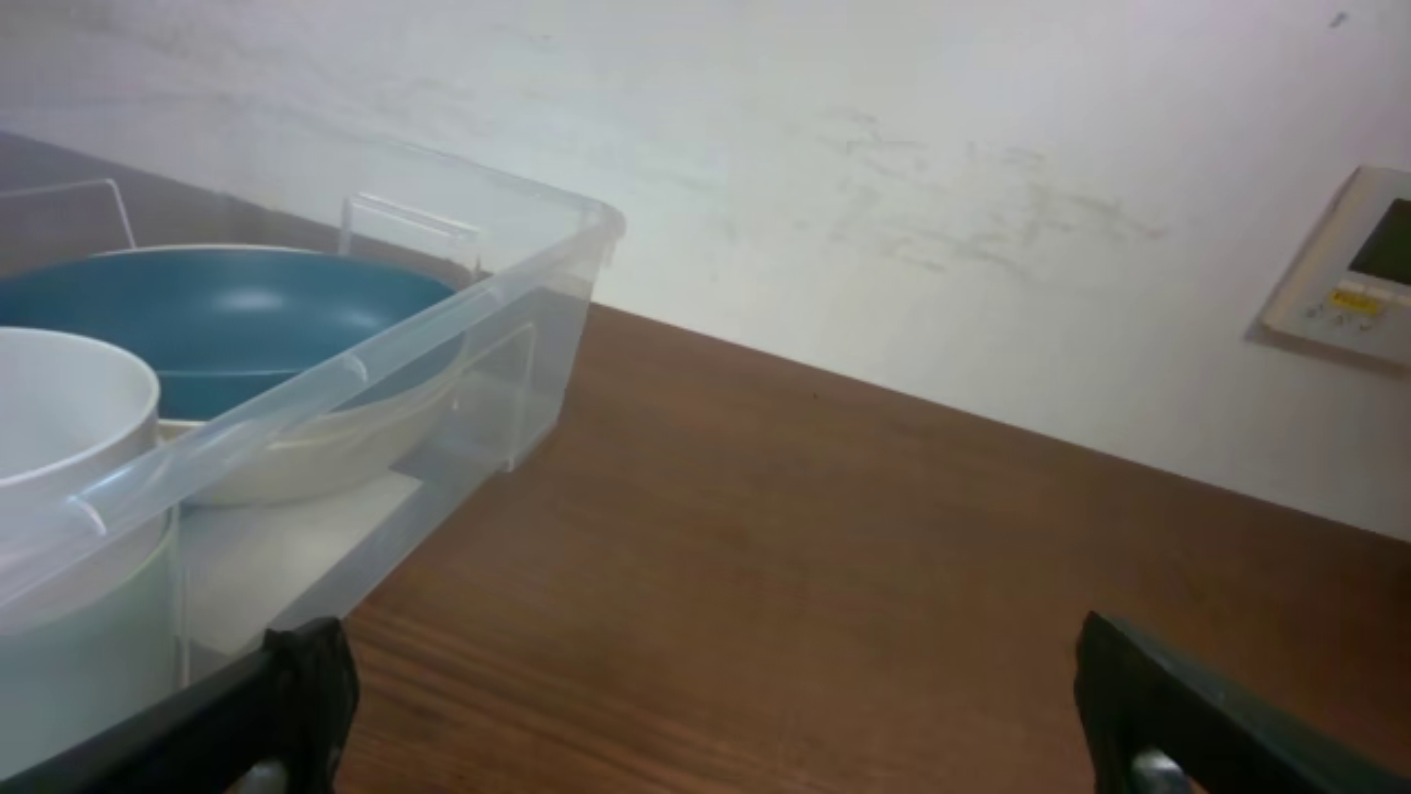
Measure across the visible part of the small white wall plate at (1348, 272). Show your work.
Physical size ~ 12.8 cm
Edges: (1332, 347), (1376, 169)
Size in the image = sqrt((1376 - 1332)**2 + (347 - 169)**2) = 183 px
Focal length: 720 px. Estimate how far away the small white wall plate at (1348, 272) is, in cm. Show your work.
Distance from the camera = focal length * physical size / size in the image = 720 * 12.8 / 183 = 50.4 cm
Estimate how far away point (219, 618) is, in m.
0.274
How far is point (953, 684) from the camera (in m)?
0.337
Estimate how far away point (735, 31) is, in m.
0.544
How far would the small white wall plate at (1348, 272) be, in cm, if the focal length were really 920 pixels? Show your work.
Distance from the camera = focal length * physical size / size in the image = 920 * 12.8 / 183 = 64.3 cm
